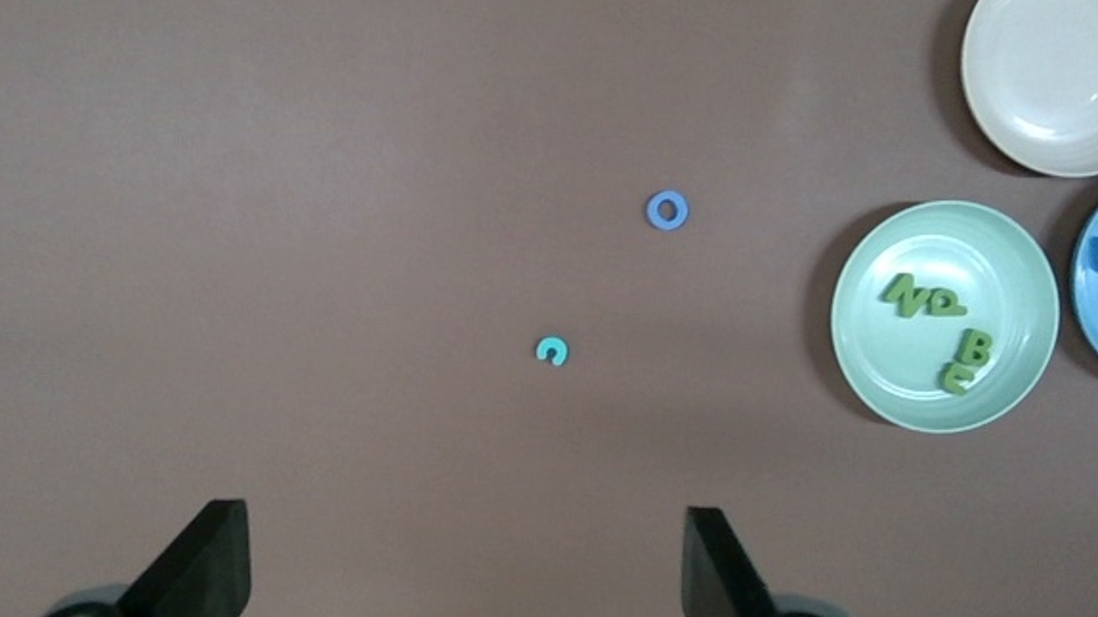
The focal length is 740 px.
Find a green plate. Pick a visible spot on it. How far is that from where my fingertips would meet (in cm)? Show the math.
Where the fingertips would meet: at (467, 542), depth ~ 16.4 cm
Green plate: at (890, 361), depth ~ 64.4 cm
Ahead = object depth - fingertip depth = 64.4 - 16.4 = 48.0 cm
Right of the fingertips ~ 34.0 cm
Down from the fingertips ~ 2.5 cm
Total distance = sqrt(ahead**2 + right**2 + down**2) = sqrt(48.0**2 + 34.0**2 + 2.5**2) = 58.9 cm
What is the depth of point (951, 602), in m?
0.662
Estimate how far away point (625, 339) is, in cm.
63.9
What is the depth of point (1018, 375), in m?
0.636
